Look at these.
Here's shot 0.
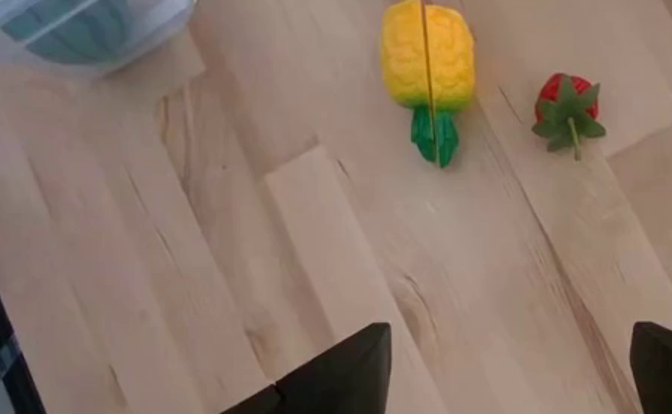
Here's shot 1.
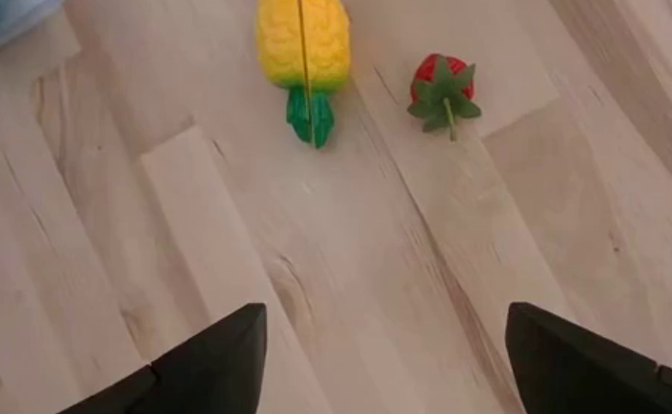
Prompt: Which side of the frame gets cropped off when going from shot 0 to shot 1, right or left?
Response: left

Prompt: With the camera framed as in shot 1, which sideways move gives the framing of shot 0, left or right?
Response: left

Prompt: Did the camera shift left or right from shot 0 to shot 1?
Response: right

